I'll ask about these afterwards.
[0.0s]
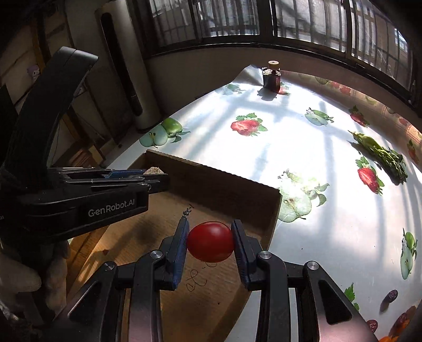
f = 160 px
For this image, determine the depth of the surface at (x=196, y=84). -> 1.312 m
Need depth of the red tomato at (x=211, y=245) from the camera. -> 0.093 m
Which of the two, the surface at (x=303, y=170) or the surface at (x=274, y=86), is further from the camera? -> the surface at (x=274, y=86)
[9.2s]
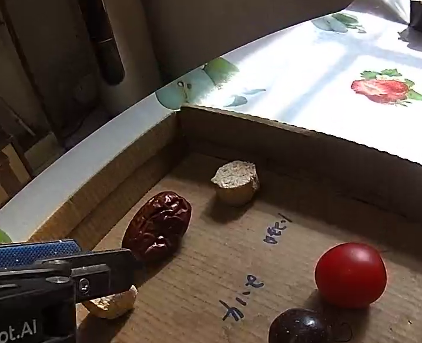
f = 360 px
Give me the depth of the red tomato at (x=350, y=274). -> 0.137 m
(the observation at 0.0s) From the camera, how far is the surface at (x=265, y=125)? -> 0.292 m
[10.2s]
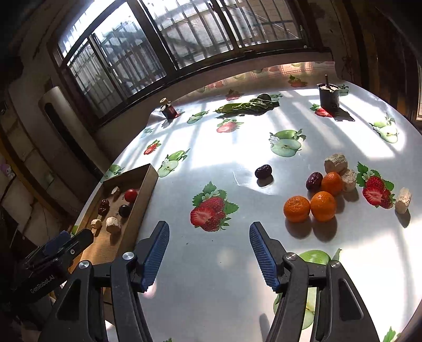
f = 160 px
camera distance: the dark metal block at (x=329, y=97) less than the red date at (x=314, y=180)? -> nope
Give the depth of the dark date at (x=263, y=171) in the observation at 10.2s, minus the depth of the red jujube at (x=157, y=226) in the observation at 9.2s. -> 0.044 m
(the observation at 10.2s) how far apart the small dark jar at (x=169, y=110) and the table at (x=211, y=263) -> 0.641 m
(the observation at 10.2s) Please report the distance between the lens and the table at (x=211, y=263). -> 0.178 m
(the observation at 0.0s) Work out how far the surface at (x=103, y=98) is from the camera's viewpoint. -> 1.297 m
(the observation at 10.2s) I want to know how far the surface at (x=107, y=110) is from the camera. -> 1.610 m
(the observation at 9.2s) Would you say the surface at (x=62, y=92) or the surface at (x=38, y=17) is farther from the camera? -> the surface at (x=62, y=92)
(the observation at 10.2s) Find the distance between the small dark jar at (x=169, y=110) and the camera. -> 0.642 m
